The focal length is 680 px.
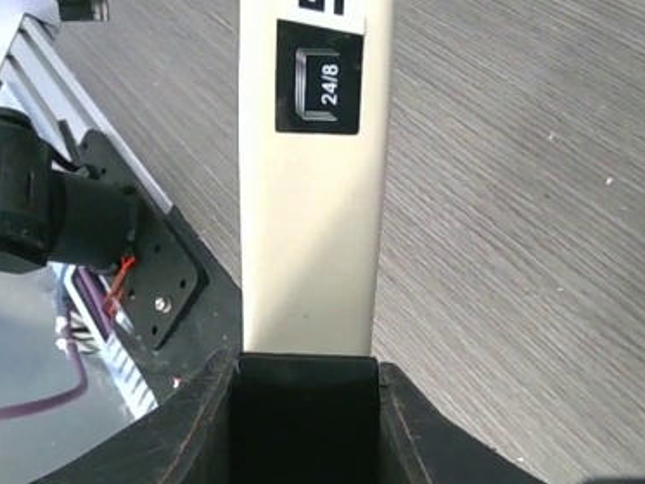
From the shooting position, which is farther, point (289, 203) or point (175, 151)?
point (175, 151)

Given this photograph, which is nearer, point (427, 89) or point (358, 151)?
point (358, 151)

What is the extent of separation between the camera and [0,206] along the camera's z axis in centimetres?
38.6

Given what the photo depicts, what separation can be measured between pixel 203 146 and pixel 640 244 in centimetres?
29.3

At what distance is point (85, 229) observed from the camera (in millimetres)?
450

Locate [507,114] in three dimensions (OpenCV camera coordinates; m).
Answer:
(0.087, -0.059, 0.323)

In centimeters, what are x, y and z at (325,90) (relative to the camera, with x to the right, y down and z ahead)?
(0.1, -2.5, 11.3)

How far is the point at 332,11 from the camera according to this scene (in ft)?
0.365

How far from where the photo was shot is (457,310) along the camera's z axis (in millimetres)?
322

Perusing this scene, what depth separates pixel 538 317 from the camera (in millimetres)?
296

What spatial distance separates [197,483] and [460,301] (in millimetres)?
241

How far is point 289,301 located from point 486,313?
210mm

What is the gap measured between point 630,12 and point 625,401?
164mm

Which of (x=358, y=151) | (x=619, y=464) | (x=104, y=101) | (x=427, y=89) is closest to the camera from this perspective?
(x=358, y=151)

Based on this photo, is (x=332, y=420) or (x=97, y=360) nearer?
(x=332, y=420)

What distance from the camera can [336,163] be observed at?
0.115 metres

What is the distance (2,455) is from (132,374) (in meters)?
0.196

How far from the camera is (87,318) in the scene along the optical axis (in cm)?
52.1

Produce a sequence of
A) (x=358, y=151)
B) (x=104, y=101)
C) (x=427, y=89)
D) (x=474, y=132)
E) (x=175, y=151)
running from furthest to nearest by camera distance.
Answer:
(x=104, y=101) → (x=175, y=151) → (x=427, y=89) → (x=474, y=132) → (x=358, y=151)

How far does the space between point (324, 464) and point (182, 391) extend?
0.030 metres

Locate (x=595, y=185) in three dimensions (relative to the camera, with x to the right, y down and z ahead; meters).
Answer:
(0.116, -0.024, 0.290)

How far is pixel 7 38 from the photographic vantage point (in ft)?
2.255

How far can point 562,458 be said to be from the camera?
0.278 metres
